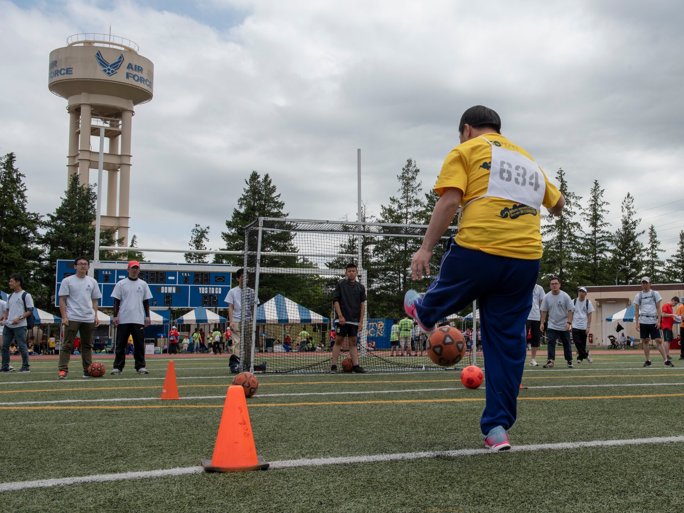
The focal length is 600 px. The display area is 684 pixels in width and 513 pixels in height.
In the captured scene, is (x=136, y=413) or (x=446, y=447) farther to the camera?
(x=136, y=413)

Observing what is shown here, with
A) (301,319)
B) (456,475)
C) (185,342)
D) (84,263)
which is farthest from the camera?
(185,342)

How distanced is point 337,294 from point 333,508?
8321 mm

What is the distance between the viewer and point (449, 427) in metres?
4.47

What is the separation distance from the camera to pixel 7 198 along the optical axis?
1818 inches

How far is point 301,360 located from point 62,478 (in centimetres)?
1221

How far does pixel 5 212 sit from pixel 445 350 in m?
49.7

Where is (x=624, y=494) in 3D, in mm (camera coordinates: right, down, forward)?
(1252, 1055, 2626)

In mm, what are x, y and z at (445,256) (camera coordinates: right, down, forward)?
(638, 0, 3660)

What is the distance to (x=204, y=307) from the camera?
32.4 meters

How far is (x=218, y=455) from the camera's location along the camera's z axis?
3.15 m

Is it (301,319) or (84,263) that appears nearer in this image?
(84,263)

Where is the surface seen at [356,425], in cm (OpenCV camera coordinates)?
(11, 130, 455)

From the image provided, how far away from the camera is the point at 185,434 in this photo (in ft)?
13.9

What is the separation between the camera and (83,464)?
3.31 meters

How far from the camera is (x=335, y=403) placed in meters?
5.98

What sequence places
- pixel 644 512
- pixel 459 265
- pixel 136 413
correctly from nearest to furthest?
pixel 644 512
pixel 459 265
pixel 136 413

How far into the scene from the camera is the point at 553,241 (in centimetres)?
6115

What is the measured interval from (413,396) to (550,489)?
3.91 metres

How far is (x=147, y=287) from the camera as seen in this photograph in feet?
34.7

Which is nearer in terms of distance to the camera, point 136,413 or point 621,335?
point 136,413

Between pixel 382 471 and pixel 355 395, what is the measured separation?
3699mm

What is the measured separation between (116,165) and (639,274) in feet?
190
